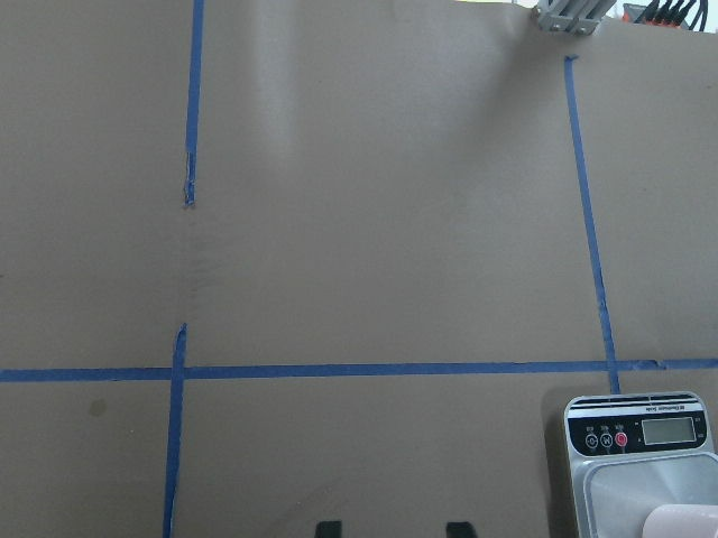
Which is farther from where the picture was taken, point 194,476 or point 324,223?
point 324,223

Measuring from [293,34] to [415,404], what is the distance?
38.2cm

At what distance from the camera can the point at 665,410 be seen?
18.92 inches

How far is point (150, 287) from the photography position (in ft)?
1.451

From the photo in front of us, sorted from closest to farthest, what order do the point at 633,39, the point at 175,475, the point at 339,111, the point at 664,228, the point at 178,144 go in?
the point at 175,475 → the point at 178,144 → the point at 339,111 → the point at 664,228 → the point at 633,39

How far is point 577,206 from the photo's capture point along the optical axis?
1.772 ft

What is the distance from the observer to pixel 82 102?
1.543 ft

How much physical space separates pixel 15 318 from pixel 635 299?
1.854ft

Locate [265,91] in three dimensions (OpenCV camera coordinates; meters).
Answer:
(-0.091, -0.176, 0.506)

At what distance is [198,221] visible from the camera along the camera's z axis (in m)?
0.463

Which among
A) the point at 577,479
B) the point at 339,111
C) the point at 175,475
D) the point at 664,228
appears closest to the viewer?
the point at 175,475

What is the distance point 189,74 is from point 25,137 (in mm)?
153

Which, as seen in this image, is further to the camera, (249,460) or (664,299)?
(664,299)

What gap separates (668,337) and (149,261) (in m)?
0.500

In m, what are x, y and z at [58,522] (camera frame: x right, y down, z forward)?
(-0.225, 0.188, 0.388)

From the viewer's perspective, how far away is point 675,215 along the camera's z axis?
56.0 centimetres

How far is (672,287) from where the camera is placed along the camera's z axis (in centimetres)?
53.8

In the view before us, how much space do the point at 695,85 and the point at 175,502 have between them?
700 millimetres

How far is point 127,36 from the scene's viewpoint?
494 millimetres

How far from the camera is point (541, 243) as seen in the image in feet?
1.713

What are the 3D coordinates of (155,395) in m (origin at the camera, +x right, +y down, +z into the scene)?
(-0.165, 0.100, 0.422)

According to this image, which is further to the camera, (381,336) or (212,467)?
(381,336)

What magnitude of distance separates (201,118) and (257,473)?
0.321 metres
